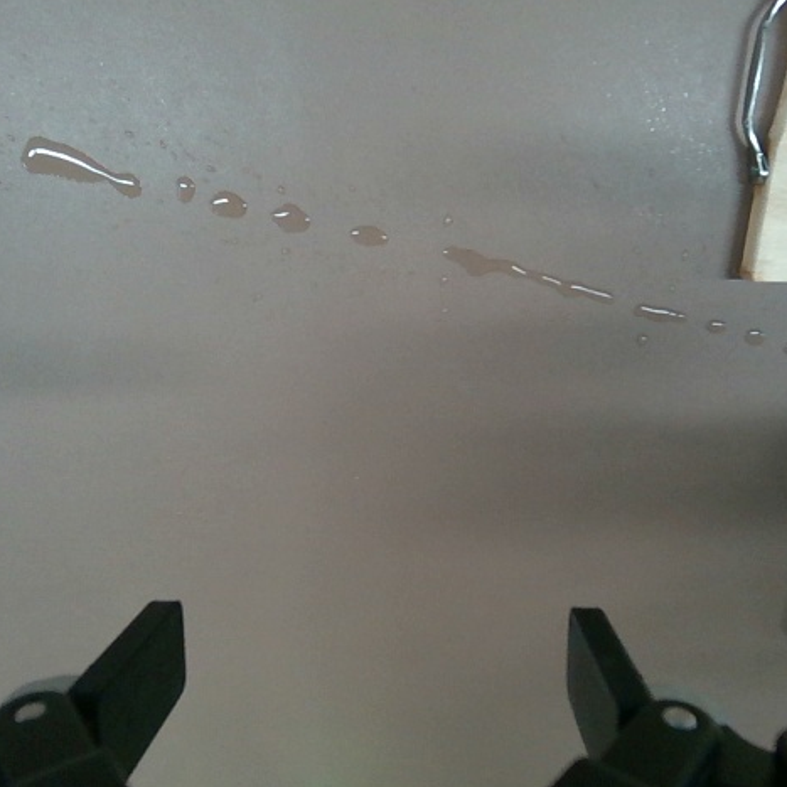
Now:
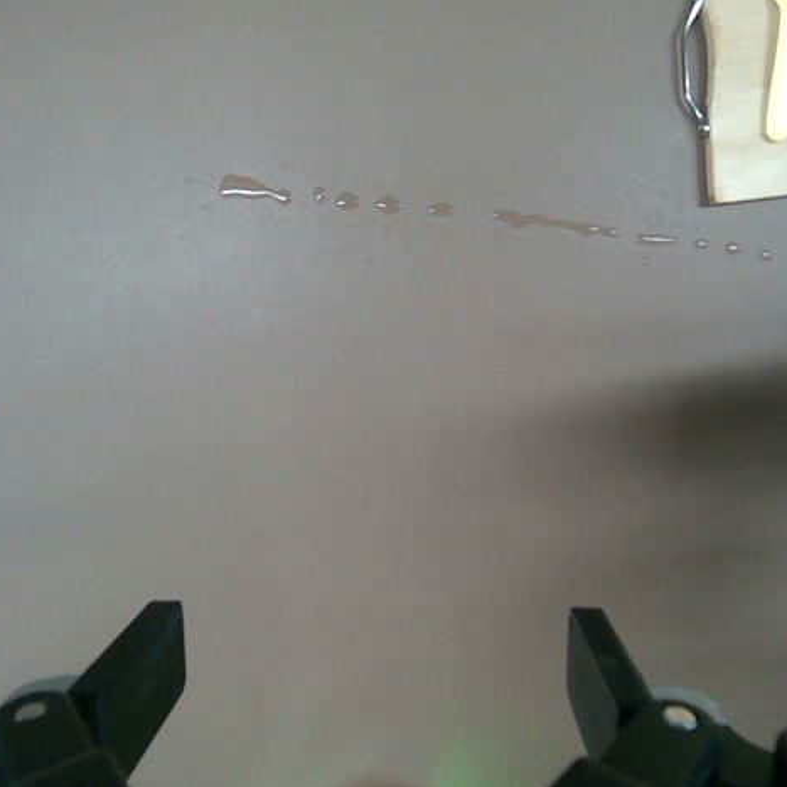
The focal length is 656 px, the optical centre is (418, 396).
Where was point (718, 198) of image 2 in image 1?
[756, 275]
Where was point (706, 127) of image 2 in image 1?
[764, 171]
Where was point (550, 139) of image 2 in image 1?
[541, 152]
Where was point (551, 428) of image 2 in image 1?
[483, 531]
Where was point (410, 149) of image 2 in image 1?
[330, 137]
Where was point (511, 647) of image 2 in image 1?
[400, 755]
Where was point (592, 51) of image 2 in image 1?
[626, 26]
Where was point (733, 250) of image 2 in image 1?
[756, 338]
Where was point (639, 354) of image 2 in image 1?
[609, 454]
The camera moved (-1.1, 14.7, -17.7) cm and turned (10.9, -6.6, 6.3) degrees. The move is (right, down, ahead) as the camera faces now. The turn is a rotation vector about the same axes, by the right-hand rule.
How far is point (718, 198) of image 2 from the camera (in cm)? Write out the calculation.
Match in image 1: (756, 275)
Lens distortion: small
With the camera's turn undone = (756, 275) rotated by (-10.9, 6.6, -6.3) degrees = (839, 355)
Parallax in y = 355 - 198 = 157 px
Pixels from centre = 355 - 396 = -41 px
Depth = (focal length · move down - pixels from centre · move ahead) / parallax = (656 · 14.7 - (-41) · (-17.7)) / 157 = (9643.2 - 725.7) / 157 = 8917.5 / 157 = 56.8 cm
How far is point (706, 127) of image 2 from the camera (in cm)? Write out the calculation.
Match in image 1: (764, 171)
Lens distortion: small
With the camera's turn undone = (764, 171) rotated by (-10.9, 6.6, -6.3) degrees = (824, 253)
Parallax in y = 253 - 127 = 126 px
Pixels from centre = 253 - 396 = -143 px
Depth = (focal length · move down - pixels from centre · move ahead) / parallax = (656 · 14.7 - (-143) · (-17.7)) / 126 = (9643.2 - 2531.1) / 126 = 7112.1 / 126 = 56.4 cm
